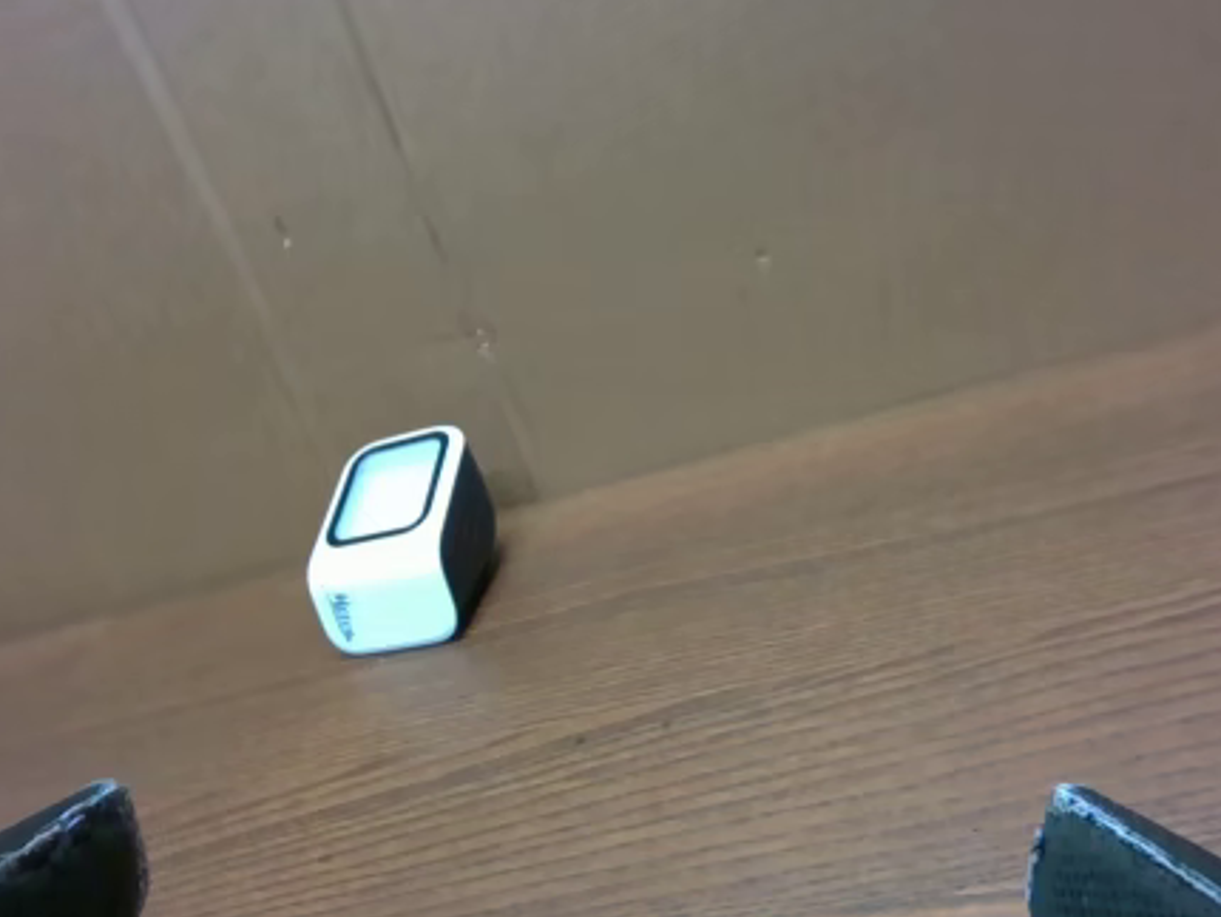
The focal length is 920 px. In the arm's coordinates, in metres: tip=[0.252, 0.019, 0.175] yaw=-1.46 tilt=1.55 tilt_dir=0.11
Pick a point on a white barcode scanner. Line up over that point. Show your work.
White barcode scanner: at (404, 552)
Spot straight below the gripper: below the image
Offset right in the image: about -0.152 m
Offset up in the image: about 0.378 m
Image right, in the arm's axes = (cos(yaw), sin(yaw)) = (cos(-1.46), sin(-1.46)) = (0.111, -0.994)
Image up, in the arm's axes = (-sin(yaw), cos(yaw)) = (0.994, 0.111)
Move = offset right * image right + offset up * image up = -0.152 * (0.111, -0.994) + 0.378 * (0.994, 0.111) = (0.359, 0.193) m
New position = tip + move = (0.252, 0.019) + (0.359, 0.193) = (0.611, 0.212) m
Length of the move = sqrt(0.359^2 + 0.193^2) = 0.408 m
Lined up to begin with (within 0.02 m)? 0.408 >= 0.02, so no
